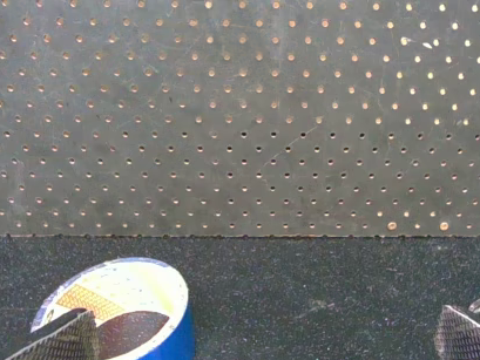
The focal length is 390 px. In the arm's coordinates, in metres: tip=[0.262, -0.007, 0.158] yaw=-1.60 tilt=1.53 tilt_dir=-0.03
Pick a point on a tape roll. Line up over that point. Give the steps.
Tape roll: at (117, 321)
Spot straight below the gripper: below the picture
Gap right in the picture ≈ -0.113 m
Gap up in the picture ≈ 0.127 m
Picture right, in the arm's axes = (cos(yaw), sin(yaw)) = (cos(-1.60), sin(-1.60)) = (-0.029, -1.000)
Picture up, in the arm's axes = (-sin(yaw), cos(yaw)) = (1.000, -0.029)
Move = gap right * picture right + gap up * picture up = -0.113 * (-0.029, -1.000) + 0.127 * (1.000, -0.029) = (0.130, 0.109) m
Goal = tip + move = (0.262, -0.007) + (0.130, 0.109) = (0.392, 0.102) m
Length of the move = sqrt(0.130^2 + 0.109^2) = 0.170 m
Lined up already (within 0.02 m)? 0.170 >= 0.02, so no
